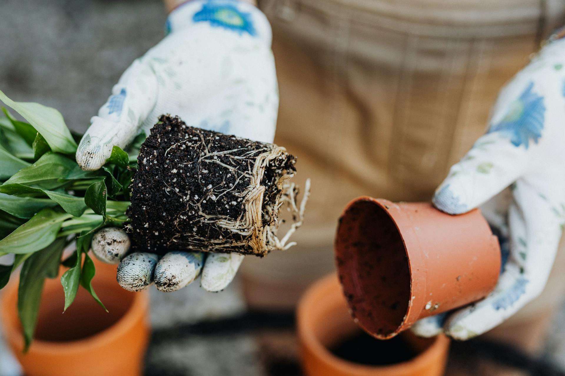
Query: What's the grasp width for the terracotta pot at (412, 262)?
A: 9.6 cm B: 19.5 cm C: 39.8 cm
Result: A
